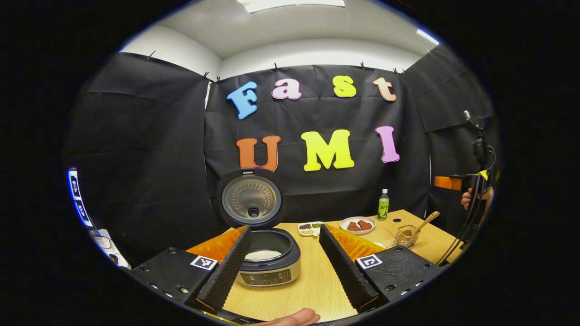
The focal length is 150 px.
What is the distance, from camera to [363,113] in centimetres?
86.3

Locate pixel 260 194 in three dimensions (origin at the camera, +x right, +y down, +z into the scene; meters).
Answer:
(-0.096, 0.112, 0.469)

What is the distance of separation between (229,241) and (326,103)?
1.040 metres

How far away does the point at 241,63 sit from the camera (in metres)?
1.293

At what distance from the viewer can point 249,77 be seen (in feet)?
3.220

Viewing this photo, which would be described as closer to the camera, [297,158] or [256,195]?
[256,195]

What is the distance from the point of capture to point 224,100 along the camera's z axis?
3.258 feet

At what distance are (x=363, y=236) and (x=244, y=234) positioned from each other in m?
0.634

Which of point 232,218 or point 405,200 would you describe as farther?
point 405,200

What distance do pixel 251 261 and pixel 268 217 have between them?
207 mm

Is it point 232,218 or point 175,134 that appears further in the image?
point 175,134

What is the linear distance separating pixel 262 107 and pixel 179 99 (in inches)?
26.07

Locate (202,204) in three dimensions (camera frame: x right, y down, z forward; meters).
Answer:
(-0.630, 0.320, 0.874)

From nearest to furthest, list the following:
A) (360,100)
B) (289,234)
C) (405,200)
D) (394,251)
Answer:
(394,251)
(289,234)
(405,200)
(360,100)

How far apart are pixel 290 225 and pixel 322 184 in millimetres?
361

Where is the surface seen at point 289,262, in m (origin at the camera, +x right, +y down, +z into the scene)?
(0.001, 0.273, 0.280)

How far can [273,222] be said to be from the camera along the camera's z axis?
0.471m

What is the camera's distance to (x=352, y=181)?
88.5 cm

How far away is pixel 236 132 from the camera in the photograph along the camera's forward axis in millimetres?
976

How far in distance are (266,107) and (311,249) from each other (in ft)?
3.385

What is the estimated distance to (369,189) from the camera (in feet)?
2.814

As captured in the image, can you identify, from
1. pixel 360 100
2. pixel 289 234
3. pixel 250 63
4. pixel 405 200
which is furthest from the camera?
pixel 250 63

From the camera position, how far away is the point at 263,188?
0.461 metres
